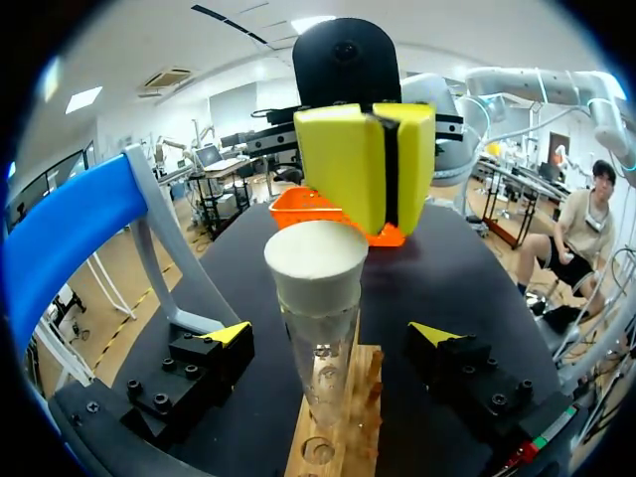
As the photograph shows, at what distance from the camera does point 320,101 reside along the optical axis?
0.382ft

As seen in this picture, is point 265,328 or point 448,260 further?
point 448,260

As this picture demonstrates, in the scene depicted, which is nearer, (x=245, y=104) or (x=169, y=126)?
(x=169, y=126)

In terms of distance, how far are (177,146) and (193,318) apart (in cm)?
263.4

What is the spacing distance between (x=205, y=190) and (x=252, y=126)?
3536 mm

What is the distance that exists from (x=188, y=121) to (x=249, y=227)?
5.82 meters

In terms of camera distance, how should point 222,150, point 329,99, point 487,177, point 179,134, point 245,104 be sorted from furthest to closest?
1. point 222,150
2. point 245,104
3. point 179,134
4. point 487,177
5. point 329,99

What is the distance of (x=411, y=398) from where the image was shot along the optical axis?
0.586 feet

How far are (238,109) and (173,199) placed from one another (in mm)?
2895

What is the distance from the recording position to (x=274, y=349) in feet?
0.82

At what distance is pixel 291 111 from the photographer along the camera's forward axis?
0.11 m

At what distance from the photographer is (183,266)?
18.1 centimetres

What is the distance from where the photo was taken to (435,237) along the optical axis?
45.9cm

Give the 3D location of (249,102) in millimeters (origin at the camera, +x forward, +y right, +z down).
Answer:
(4286, -2051, -3813)

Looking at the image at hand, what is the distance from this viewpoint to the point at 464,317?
0.26m

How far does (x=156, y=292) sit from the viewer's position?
0.23m

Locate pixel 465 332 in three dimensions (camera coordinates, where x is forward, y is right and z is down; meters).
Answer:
(0.241, 0.199, 0.122)

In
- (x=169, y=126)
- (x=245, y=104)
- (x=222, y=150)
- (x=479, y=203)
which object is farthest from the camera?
(x=222, y=150)

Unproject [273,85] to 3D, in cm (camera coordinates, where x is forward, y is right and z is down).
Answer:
(401.5, -136.8, -408.3)

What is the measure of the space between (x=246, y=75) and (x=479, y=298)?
5.40 metres

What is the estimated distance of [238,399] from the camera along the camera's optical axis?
184 millimetres

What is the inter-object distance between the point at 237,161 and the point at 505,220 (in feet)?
11.56

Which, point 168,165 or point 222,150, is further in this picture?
point 222,150
